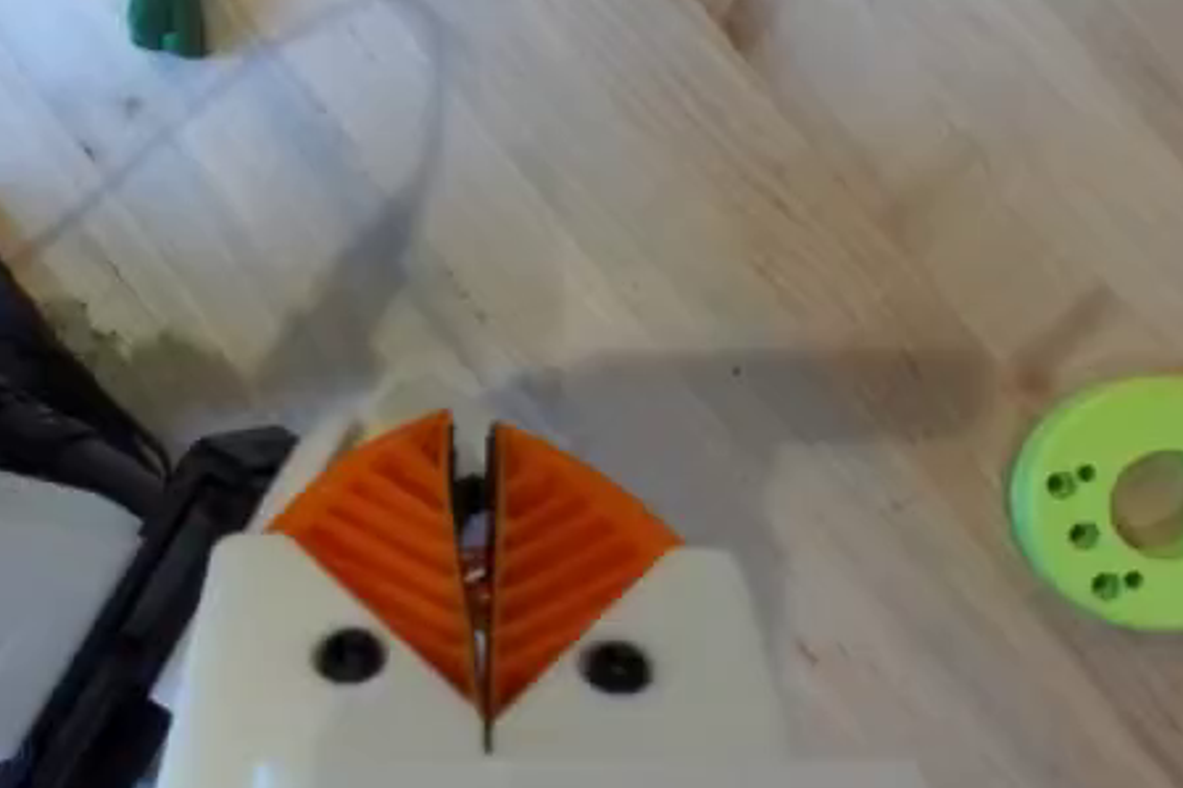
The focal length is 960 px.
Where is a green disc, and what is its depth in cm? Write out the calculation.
Position in the image: (1181, 586)
Endpoints: (1152, 378), (1152, 628)
Size in pixels = 628 - 378 = 250 px
True size ≈ 8.6 cm
Distance = focal length × true size / size in pixels = 960 × 8.6 / 250 = 33.0 cm
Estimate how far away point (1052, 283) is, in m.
0.348
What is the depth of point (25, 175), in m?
0.407
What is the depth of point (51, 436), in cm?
22.3
